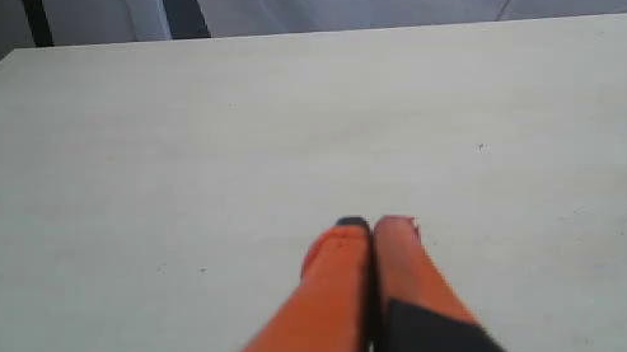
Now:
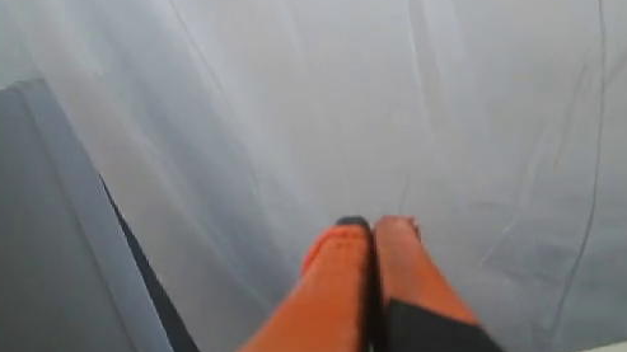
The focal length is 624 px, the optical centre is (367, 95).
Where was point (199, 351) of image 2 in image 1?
[203, 19]
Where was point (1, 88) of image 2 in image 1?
out of view
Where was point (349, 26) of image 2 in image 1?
out of view
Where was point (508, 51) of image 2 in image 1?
out of view
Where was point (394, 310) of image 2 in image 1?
on the gripper
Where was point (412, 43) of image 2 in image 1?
out of view
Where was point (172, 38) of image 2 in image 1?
out of view
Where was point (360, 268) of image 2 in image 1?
on the gripper
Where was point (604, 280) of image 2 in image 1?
[535, 5]
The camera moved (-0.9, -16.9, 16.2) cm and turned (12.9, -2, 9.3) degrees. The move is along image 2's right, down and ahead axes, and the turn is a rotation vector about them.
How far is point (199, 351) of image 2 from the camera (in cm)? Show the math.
Same point in image 1: (203, 19)
Lens distortion: small
Without the rotation = (203, 19) rotated by (-12.9, 2, -9.3) degrees = (227, 185)
Shift in y = 185 - 351 = -166 px
Pixels from centre = 185 - 95 = 90 px
Depth = (focal length * move down - pixels from centre * move ahead) / shift = (624 * (-16.9) - 90 * 16.2) / (-166) = (-10545.6 - 1458) / (-166) = -12003.6 / (-166) = 72.3 cm
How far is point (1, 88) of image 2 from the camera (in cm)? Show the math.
Same point in image 1: out of view, so can't triangulate
Estimated depth ~ 62.1 cm
